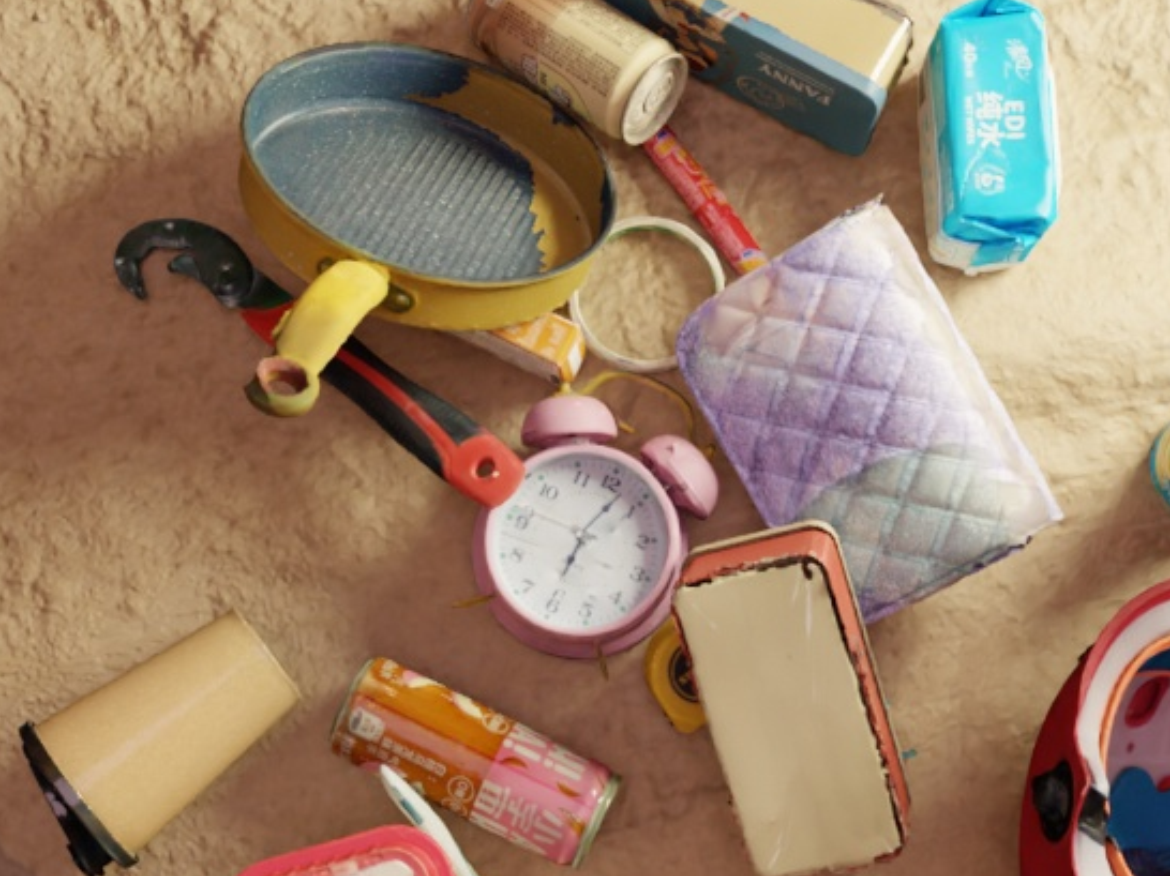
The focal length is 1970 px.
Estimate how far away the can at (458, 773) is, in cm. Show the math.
Edge pixels: (347, 697), (602, 825)
Physical size ≈ 14.9 cm
Size in the image = √((602 - 347)² + (825 - 697)²) = 285 px
Distance from the camera = focal length × physical size / size in the image = 1970 × 14.9 / 285 = 103.0 cm
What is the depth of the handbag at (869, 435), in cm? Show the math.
Edge pixels: (769, 262), (953, 582)
Physical size ≈ 19.2 cm
Size in the image = √((953 - 769)² + (582 - 262)²) = 369 px
Distance from the camera = focal length × physical size / size in the image = 1970 × 19.2 / 369 = 102.5 cm
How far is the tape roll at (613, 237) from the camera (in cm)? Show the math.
Edge pixels: (687, 224), (602, 362)
Physical size ≈ 8.9 cm
Size in the image = √((687 - 602)² + (362 - 224)²) = 162 px
Distance from the camera = focal length × physical size / size in the image = 1970 × 8.9 / 162 = 108.2 cm
